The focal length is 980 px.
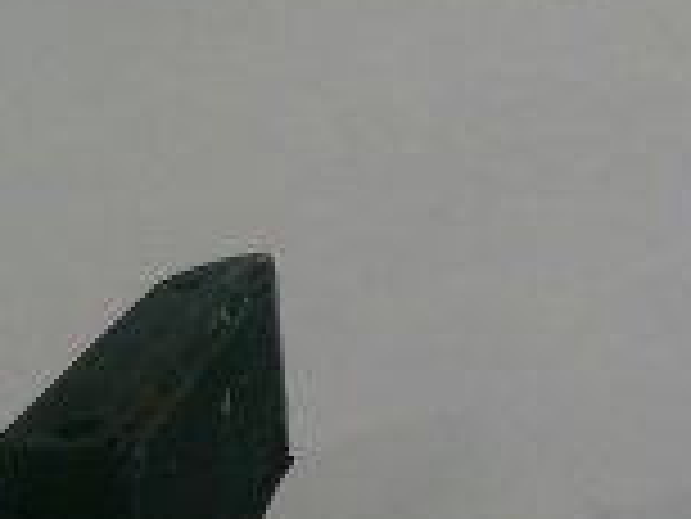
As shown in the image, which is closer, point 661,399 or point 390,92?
point 661,399

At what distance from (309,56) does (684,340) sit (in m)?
0.168

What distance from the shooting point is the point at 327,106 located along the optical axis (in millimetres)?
316

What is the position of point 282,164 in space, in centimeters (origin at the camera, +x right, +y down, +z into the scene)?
(-1.7, -2.8, 29.6)

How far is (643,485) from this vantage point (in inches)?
8.06

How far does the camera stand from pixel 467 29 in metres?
0.344

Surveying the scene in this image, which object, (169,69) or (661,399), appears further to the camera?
(169,69)

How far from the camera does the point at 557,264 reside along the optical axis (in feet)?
0.840

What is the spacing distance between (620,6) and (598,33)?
0.021 metres

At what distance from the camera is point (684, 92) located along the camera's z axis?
307mm

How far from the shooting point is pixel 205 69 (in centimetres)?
33.6

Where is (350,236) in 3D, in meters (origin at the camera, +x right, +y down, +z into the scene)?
(0.002, -0.006, 0.270)

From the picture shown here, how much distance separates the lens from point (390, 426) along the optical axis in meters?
0.223

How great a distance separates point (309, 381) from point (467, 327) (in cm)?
4.1

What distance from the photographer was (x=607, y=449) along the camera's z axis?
212mm

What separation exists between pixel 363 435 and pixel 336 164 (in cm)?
9.9

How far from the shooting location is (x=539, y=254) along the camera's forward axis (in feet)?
0.851

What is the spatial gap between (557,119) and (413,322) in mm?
96

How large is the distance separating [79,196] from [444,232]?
0.104 m

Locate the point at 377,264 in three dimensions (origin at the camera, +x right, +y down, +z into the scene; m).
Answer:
(0.009, 0.001, 0.262)
